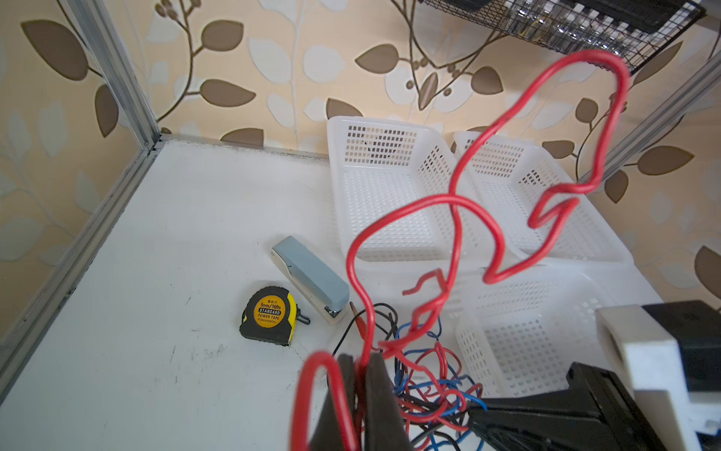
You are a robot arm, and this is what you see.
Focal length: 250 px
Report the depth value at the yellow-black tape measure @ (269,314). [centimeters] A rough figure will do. approx. 34 cm
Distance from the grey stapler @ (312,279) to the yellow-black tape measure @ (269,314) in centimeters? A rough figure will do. approx. 7 cm
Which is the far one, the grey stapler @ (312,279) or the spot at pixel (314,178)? the spot at pixel (314,178)
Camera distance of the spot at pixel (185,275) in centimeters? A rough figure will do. approx. 39 cm
